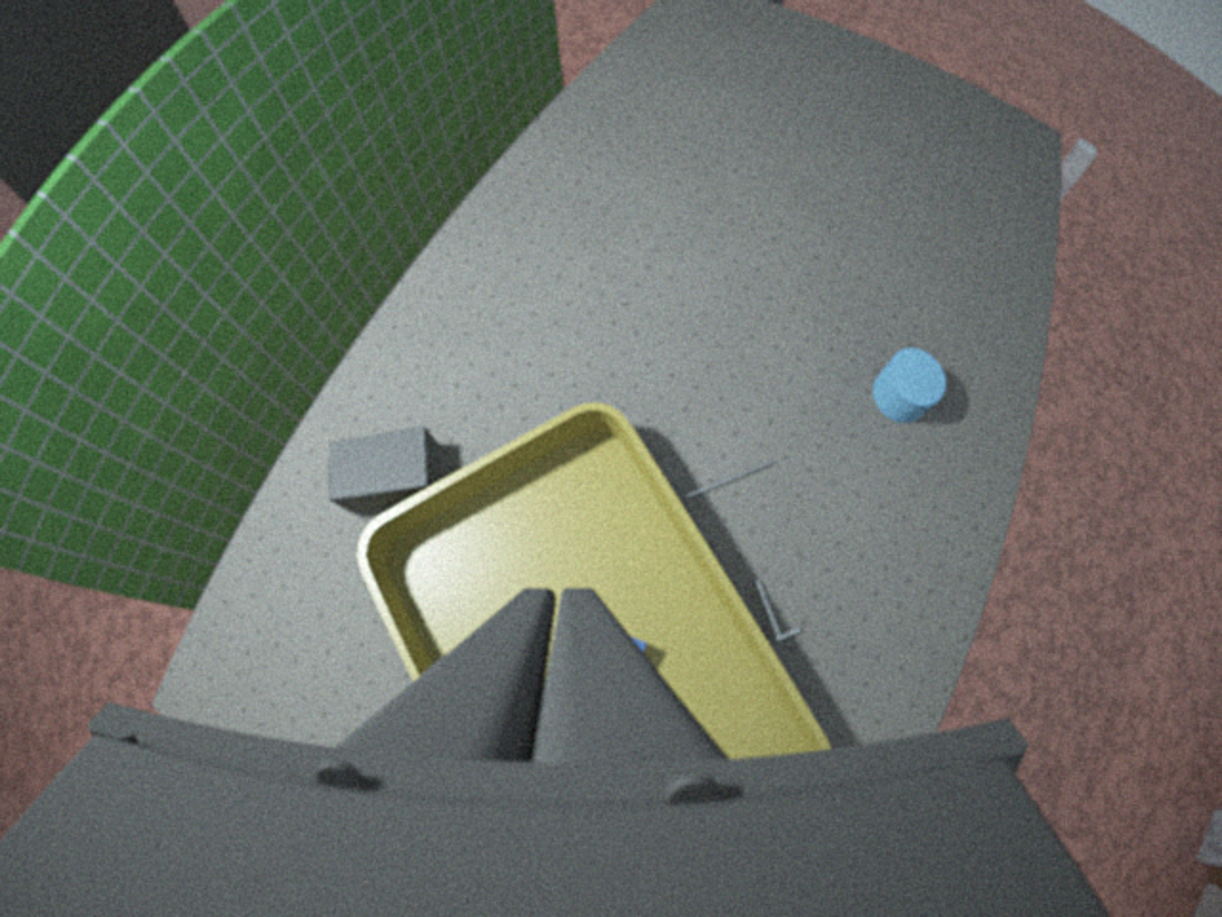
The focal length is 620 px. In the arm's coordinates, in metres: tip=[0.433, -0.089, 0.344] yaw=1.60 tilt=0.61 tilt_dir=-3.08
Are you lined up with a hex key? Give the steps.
Hex key: at (770, 616)
Spot straight below the gripper: (611, 640)
Error right in the image ≈ 0.105 m
Error up in the image ≈ 0.012 m
Image right, in the arm's axes = (cos(yaw), sin(yaw)) = (cos(1.60), sin(1.60)) = (-0.029, 1.000)
Image up, in the arm's axes = (-sin(yaw), cos(yaw)) = (-1.000, -0.029)
Move = error right × image right + error up × image up = 0.105 × (-0.029, 1.000) + 0.012 × (-1.000, -0.029) = (-0.015, 0.105) m
Target = tip + move = (0.433, -0.089) + (-0.015, 0.105) = (0.418, 0.016) m
Length of the move = √((-0.015)² + 0.105²) = 0.106 m
Lined up (within 0.02 m)? 0.106 ≥ 0.02, so no
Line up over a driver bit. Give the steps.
Driver bit: at (730, 478)
Spot straight below the gripper: (611, 640)
Error right in the image ≈ 0.084 m
Error up in the image ≈ 0.110 m
Image right, in the arm's axes = (cos(yaw), sin(yaw)) = (cos(1.60), sin(1.60)) = (-0.029, 1.000)
Image up, in the arm's axes = (-sin(yaw), cos(yaw)) = (-1.000, -0.029)
Move = error right × image right + error up × image up = 0.084 × (-0.029, 1.000) + 0.110 × (-1.000, -0.029) = (-0.112, 0.081) m
Target = tip + move = (0.433, -0.089) + (-0.112, 0.081) = (0.321, -0.008) m
Length of the move = √((-0.112)² + 0.081²) = 0.138 m
Lined up already (within 0.02 m)? 0.138 ≥ 0.02, so no
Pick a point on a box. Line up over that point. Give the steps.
Box: at (382, 469)
Spot straight below the gripper: (611, 640)
Error right in the image ≈ -0.155 m
Error up in the image ≈ 0.113 m
Image right, in the arm's axes = (cos(yaw), sin(yaw)) = (cos(1.60), sin(1.60)) = (-0.029, 1.000)
Image up, in the arm's axes = (-sin(yaw), cos(yaw)) = (-1.000, -0.029)
Move = error right × image right + error up × image up = -0.155 × (-0.029, 1.000) + 0.113 × (-1.000, -0.029) = (-0.109, -0.158) m
Target = tip + move = (0.433, -0.089) + (-0.109, -0.158) = (0.324, -0.247) m
Length of the move = √((-0.109)² + (-0.158)²) = 0.192 m
Lined up already (within 0.02 m)? 0.192 ≥ 0.02, so no
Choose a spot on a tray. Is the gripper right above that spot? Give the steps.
Tray: at (594, 537)
Spot straight below the gripper: (611, 640)
Error right in the image ≈ -0.011 m
Error up in the image ≈ 0.070 m
Image right, in the arm's axes = (cos(yaw), sin(yaw)) = (cos(1.60), sin(1.60)) = (-0.029, 1.000)
Image up, in the arm's axes = (-sin(yaw), cos(yaw)) = (-1.000, -0.029)
Move = error right × image right + error up × image up = -0.011 × (-0.029, 1.000) + 0.070 × (-1.000, -0.029) = (-0.070, -0.013) m
Target = tip + move = (0.433, -0.089) + (-0.070, -0.013) = (0.363, -0.102) m
Length of the move = √((-0.070)² + (-0.013)²) = 0.071 m
Lined up (within 0.02 m)? 0.071 ≥ 0.02, so no
